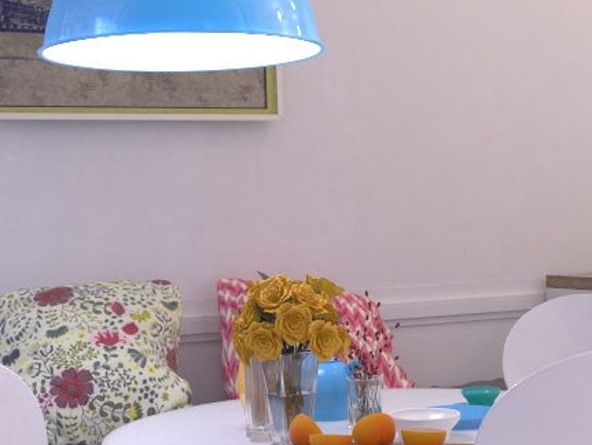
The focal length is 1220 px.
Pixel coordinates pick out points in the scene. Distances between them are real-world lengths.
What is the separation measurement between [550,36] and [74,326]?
6.91 ft

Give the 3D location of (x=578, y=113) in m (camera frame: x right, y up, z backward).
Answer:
(1.05, 0.41, -4.50)

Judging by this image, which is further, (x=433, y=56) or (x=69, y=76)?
(x=433, y=56)

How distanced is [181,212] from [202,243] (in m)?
0.12

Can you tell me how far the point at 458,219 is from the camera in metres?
4.29

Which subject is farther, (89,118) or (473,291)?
(473,291)

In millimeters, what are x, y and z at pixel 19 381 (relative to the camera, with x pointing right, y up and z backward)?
(-559, -322, -2486)

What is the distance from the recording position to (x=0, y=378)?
2456 millimetres

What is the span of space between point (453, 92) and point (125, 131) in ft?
3.92

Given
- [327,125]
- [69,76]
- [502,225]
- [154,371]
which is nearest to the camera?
[154,371]

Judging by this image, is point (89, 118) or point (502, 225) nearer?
point (89, 118)

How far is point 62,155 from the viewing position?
147 inches

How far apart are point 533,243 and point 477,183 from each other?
1.06 feet

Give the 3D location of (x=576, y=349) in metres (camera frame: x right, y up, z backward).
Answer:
(0.77, -0.35, -3.30)

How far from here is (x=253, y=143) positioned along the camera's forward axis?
399 cm

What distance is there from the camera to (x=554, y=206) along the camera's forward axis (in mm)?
4450

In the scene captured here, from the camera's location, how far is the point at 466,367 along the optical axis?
430 centimetres

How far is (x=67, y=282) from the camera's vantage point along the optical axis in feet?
12.3

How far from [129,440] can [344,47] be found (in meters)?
1.97

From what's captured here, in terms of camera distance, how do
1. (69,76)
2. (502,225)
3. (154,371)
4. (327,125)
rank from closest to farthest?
(154,371) < (69,76) < (327,125) < (502,225)

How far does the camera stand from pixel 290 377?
89.9 inches

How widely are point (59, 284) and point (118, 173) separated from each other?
389 mm

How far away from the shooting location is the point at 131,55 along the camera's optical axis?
2.68 metres
